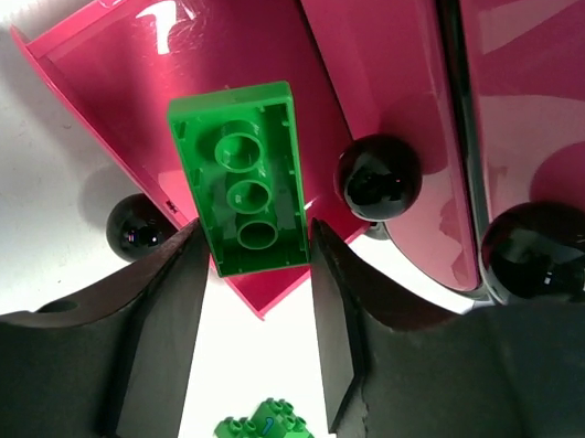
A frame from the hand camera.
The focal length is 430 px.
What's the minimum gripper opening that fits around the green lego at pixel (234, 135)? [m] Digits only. 0.030
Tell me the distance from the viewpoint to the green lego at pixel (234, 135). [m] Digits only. 0.108
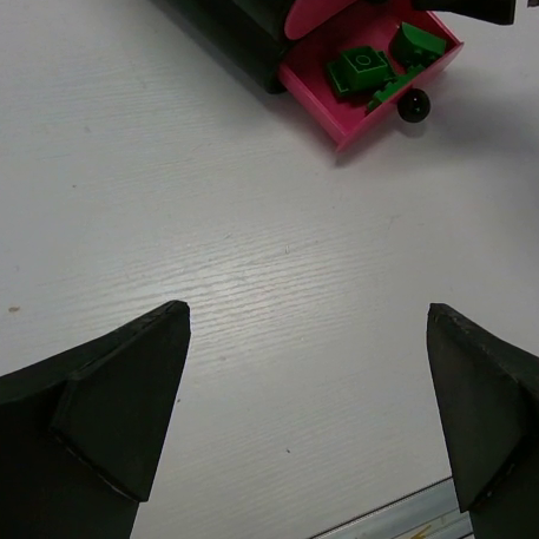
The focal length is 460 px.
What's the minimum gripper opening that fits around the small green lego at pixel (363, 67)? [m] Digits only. 0.054
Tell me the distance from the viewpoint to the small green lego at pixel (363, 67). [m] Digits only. 0.406
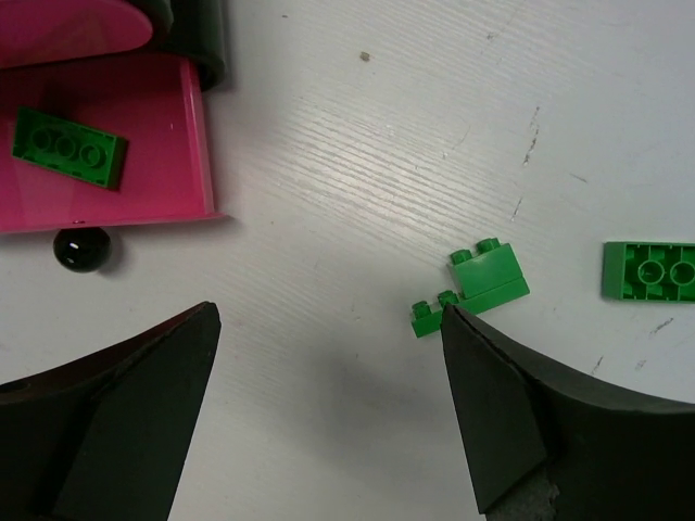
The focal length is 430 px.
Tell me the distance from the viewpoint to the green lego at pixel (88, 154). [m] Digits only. 0.259
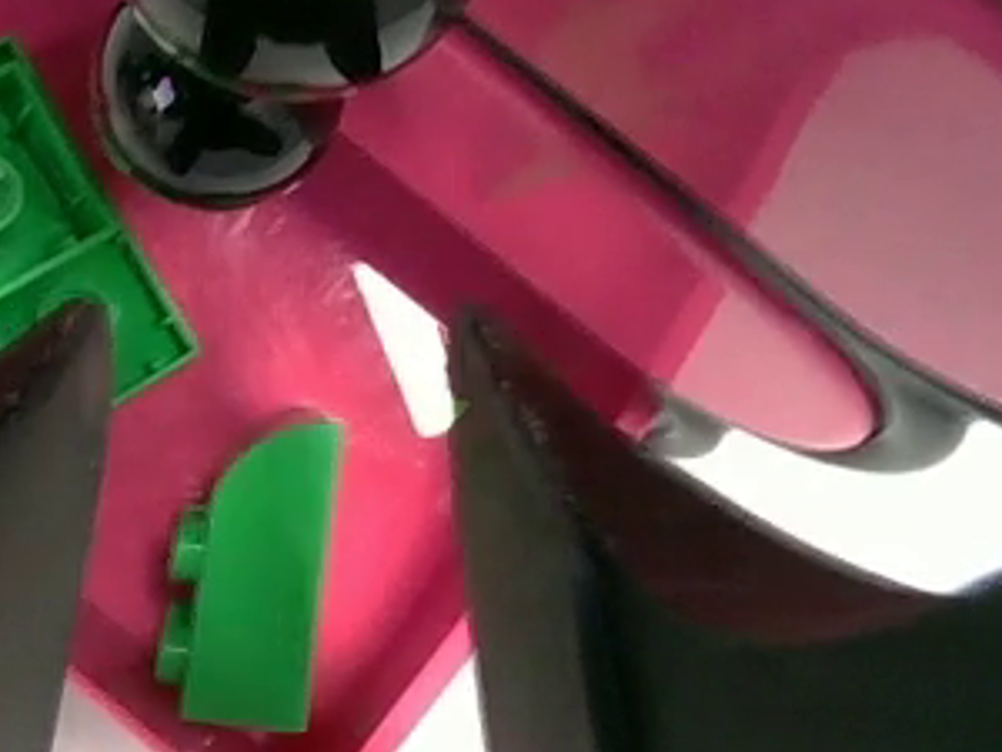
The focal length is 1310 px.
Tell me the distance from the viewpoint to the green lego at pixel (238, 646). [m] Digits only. 0.199
